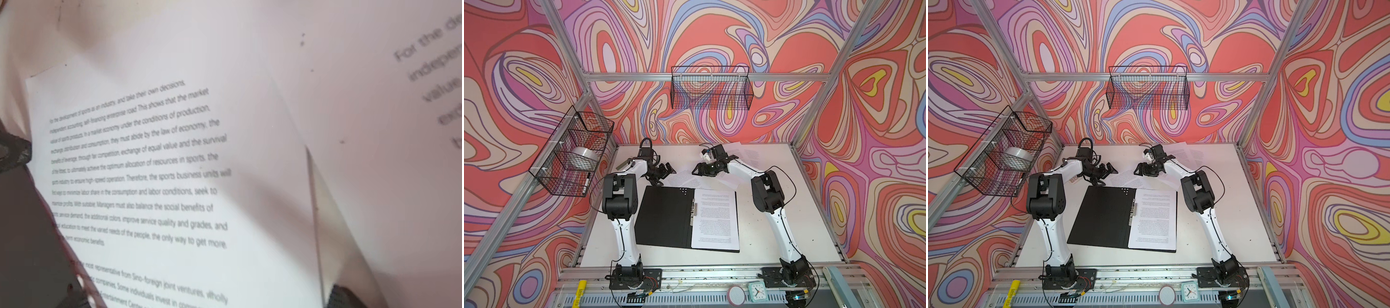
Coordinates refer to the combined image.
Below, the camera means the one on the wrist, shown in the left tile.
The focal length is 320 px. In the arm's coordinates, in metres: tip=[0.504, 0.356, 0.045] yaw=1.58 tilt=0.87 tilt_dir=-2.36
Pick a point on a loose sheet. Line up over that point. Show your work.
Loose sheet: pixel (160, 186)
Where the gripper would land: (251, 280)
Error right in the image ≈ -0.047 m
Error up in the image ≈ 0.030 m
Image right, in the arm's axes = (cos(yaw), sin(yaw)) = (cos(1.58), sin(1.58)) = (-0.009, 1.000)
Image up, in the arm's axes = (-sin(yaw), cos(yaw)) = (-1.000, -0.009)
Move = error right × image right + error up × image up = -0.047 × (-0.009, 1.000) + 0.030 × (-1.000, -0.009) = (-0.030, -0.047) m
Target = tip + move = (0.504, 0.356) + (-0.030, -0.047) = (0.474, 0.309) m
Length of the move = √((-0.030)² + (-0.047)²) = 0.056 m
Lined up to begin with (within 0.02 m)? 0.056 ≥ 0.02, so no
